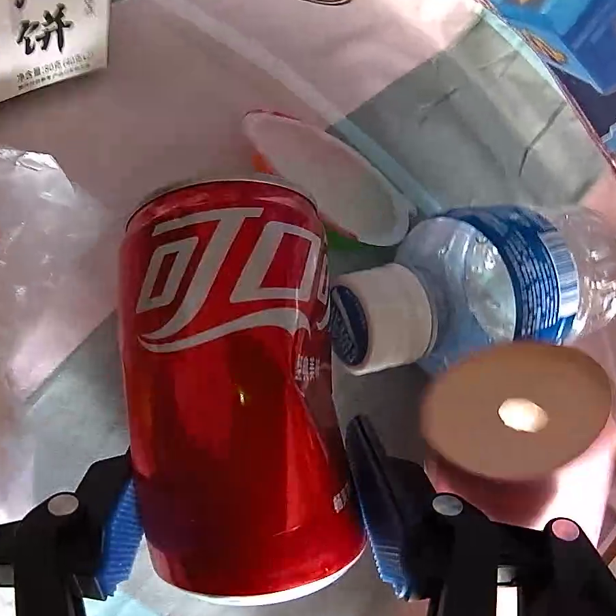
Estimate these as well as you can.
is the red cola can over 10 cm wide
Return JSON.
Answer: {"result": false}
